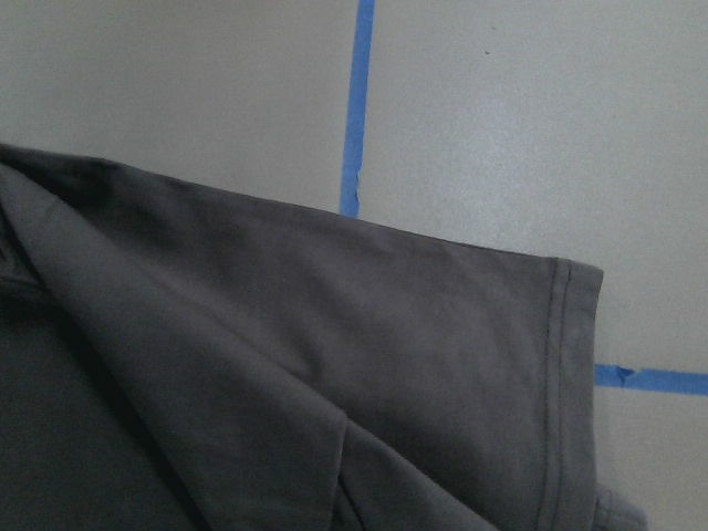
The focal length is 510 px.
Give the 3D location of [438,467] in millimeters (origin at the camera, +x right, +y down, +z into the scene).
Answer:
(34, 84, 210)

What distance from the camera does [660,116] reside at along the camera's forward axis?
29.2 centimetres

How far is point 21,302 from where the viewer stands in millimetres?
225

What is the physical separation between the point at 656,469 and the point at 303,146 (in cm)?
22.1

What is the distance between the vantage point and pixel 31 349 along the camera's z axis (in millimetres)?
218

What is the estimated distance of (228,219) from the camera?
0.249 metres

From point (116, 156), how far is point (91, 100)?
0.041m

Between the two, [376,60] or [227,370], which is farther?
[376,60]

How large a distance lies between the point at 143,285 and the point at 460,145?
0.175m

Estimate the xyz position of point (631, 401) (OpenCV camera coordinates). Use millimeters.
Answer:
(122, 61, 226)

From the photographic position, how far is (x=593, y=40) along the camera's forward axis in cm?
31.1

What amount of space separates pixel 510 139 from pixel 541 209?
4.4cm

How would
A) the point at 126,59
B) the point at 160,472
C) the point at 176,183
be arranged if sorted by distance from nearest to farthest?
the point at 160,472, the point at 176,183, the point at 126,59

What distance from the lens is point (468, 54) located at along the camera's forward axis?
0.988 ft

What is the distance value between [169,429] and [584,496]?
0.558 feet

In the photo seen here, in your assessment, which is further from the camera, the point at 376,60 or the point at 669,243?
the point at 376,60

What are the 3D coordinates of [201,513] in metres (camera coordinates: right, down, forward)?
(-0.059, 0.096, 0.195)

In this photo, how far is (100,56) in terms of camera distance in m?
0.285

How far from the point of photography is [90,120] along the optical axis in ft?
0.878

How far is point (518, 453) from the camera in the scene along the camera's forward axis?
0.706 feet

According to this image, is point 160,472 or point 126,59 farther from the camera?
point 126,59

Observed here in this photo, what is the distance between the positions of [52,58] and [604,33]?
0.324 metres

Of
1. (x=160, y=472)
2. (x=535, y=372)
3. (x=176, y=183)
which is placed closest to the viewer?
(x=160, y=472)
